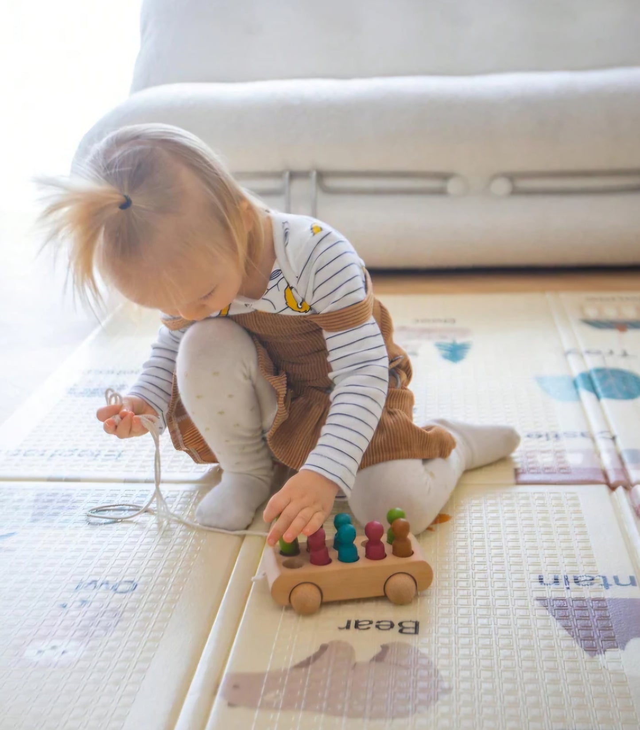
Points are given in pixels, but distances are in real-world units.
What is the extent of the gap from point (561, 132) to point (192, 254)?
3.41ft

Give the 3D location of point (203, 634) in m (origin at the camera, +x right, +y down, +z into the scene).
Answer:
(-0.10, 0.23, 0.66)

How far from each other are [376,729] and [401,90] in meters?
1.26

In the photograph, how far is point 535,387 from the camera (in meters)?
1.11

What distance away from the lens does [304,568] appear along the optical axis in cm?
68

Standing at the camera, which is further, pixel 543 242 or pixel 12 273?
pixel 12 273

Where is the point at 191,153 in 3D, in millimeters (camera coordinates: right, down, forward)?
(-112, -185, 684)

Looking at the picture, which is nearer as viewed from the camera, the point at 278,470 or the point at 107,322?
the point at 278,470

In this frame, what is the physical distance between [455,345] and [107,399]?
629 millimetres

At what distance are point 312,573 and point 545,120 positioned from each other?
112 cm

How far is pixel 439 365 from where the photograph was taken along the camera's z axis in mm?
1193

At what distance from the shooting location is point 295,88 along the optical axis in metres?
1.57

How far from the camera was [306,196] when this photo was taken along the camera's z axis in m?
1.57

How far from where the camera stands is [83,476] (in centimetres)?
92

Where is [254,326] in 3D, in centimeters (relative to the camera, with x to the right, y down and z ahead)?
(-7, -4, 83)

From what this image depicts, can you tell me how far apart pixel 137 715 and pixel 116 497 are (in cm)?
34

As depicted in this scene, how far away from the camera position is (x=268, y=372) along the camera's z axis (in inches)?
32.9

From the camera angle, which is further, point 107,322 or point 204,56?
point 204,56

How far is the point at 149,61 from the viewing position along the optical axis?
6.26 feet

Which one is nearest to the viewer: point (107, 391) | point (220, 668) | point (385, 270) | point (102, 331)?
point (220, 668)

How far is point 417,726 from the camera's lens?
557 mm

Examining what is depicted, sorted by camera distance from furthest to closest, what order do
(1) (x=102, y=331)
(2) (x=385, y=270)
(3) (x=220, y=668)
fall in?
(2) (x=385, y=270)
(1) (x=102, y=331)
(3) (x=220, y=668)

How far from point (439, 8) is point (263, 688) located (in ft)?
5.60
